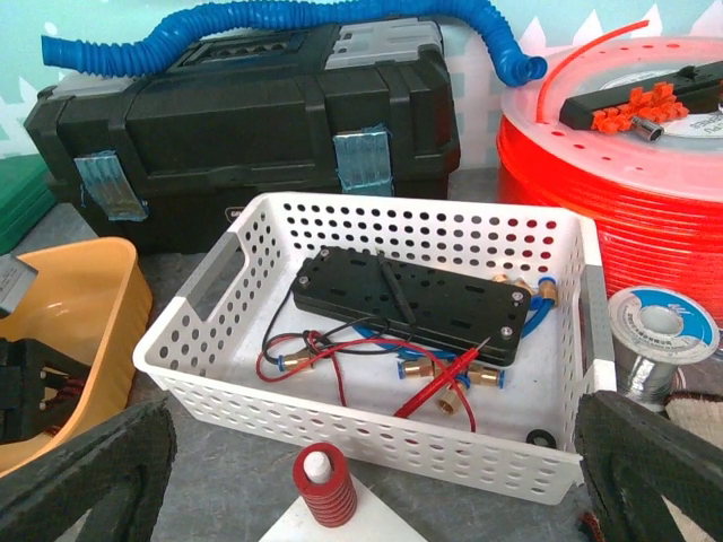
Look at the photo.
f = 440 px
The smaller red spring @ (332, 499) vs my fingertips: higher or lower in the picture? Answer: The smaller red spring @ (332, 499) is lower in the picture.
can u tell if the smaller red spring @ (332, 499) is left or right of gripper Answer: Looks like left.
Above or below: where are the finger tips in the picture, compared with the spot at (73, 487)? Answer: In the picture, the finger tips are above the spot at (73, 487).
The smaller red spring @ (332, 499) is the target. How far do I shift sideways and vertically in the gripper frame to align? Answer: Move 16 mm left and 143 mm down.
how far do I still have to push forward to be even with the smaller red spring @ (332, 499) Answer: Something like 82 mm.
